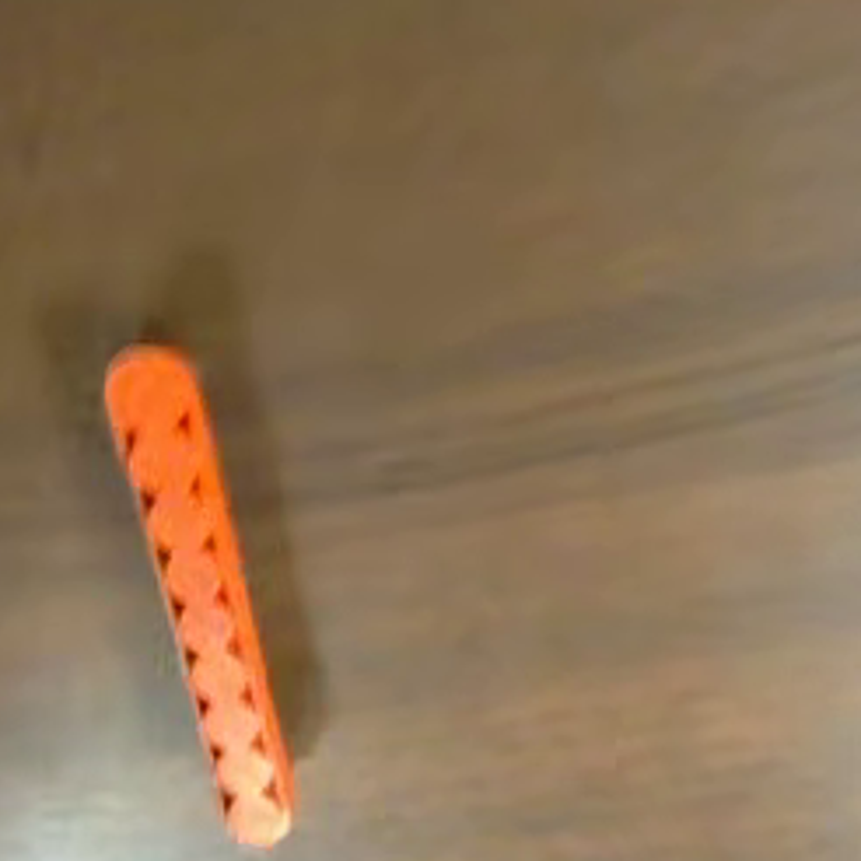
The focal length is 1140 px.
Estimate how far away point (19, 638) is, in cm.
27.7
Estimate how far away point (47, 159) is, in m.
0.25
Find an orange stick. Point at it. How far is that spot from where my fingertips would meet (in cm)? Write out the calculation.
Where the fingertips would meet: at (374, 813), depth ≈ 9.5 cm
Orange stick: at (194, 593), depth ≈ 24.5 cm
Ahead = object depth − fingertip depth = 24.5 − 9.5 = 15.0 cm
Right of the fingertips ≈ -4.0 cm
Down from the fingertips ≈ 0.6 cm
Straight-line distance = √(ahead² + right² + down²) = √(15.0² + (-4.0)² + 0.6²) = 15.5 cm
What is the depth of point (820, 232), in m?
0.24
